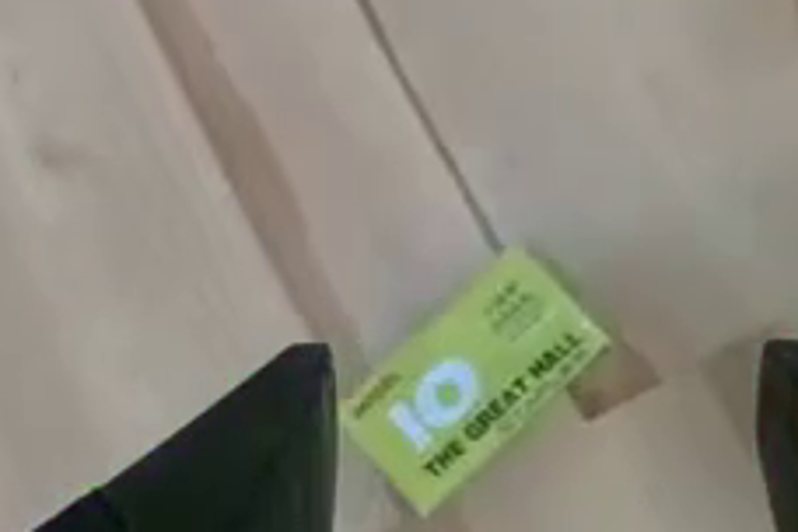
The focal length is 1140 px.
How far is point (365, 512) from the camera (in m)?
0.238
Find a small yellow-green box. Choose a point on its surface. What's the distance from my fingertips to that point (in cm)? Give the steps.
Where the fingertips would meet: at (575, 403), depth ≈ 10.9 cm
Small yellow-green box: at (474, 386), depth ≈ 22.4 cm
Forward = object depth − fingertip depth = 22.4 − 10.9 = 11.5 cm
Right of the fingertips ≈ -0.9 cm
Down from the fingertips ≈ 1.6 cm
Total distance = √(forward² + right² + down²) = √(11.5² + (-0.9)² + 1.6²) = 11.6 cm
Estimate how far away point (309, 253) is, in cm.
24.4
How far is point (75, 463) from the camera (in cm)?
25.1
